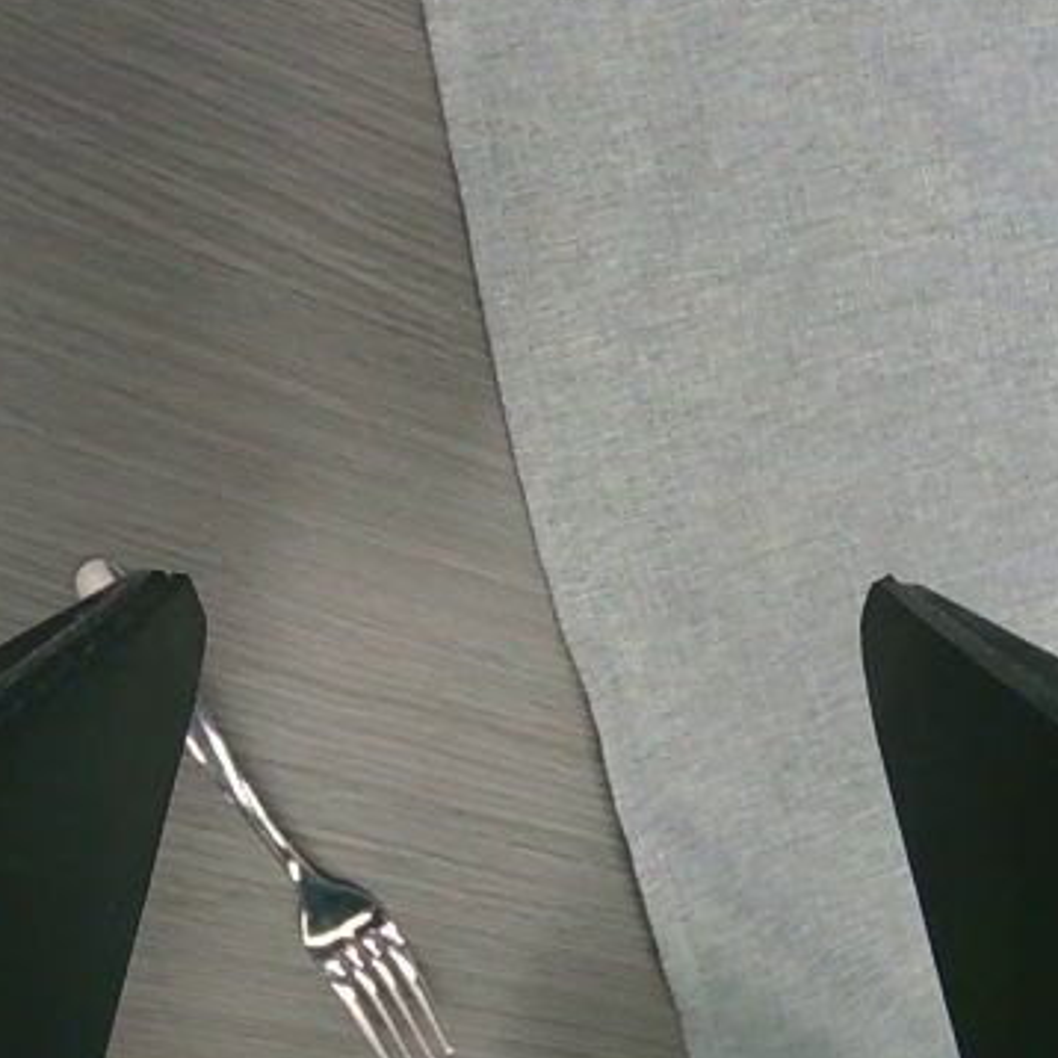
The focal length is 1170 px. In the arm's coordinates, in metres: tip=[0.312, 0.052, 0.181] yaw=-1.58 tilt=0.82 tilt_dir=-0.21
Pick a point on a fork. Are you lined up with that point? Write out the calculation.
Fork: pixel (353, 938)
Where the gripper would land if it went straight down: (399, 479)
Error right in the image ~ -0.013 m
Error up in the image ~ -0.129 m
Image right, in the arm's axes = (cos(yaw), sin(yaw)) = (cos(-1.58), sin(-1.58)) = (-0.009, -1.000)
Image up, in the arm's axes = (-sin(yaw), cos(yaw)) = (1.000, -0.009)
Move = error right * image right + error up * image up = -0.013 * (-0.009, -1.000) + (-0.129) * (1.000, -0.009) = (-0.129, 0.014) m
Target = tip + move = (0.312, 0.052) + (-0.129, 0.014) = (0.183, 0.066) m
Length of the move = sqrt((-0.129)**2 + 0.014**2) = 0.130 m
Lined up (within 0.02 m)? 0.130 >= 0.02, so no
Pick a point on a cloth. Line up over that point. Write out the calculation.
Cloth: pixel (976, 140)
Where the gripper would land if it went straight down: (399, 479)
Error right in the image ~ 0.169 m
Error up in the image ~ 0.098 m
Image right, in the arm's axes = (cos(yaw), sin(yaw)) = (cos(-1.58), sin(-1.58)) = (-0.009, -1.000)
Image up, in the arm's axes = (-sin(yaw), cos(yaw)) = (1.000, -0.009)
Move = error right * image right + error up * image up = 0.169 * (-0.009, -1.000) + 0.098 * (1.000, -0.009) = (0.096, -0.170) m
Target = tip + move = (0.312, 0.052) + (0.096, -0.170) = (0.408, -0.118) m
Length of the move = sqrt(0.096**2 + (-0.170)**2) = 0.195 m
Already lined up (within 0.02 m)? 0.195 >= 0.02, so no
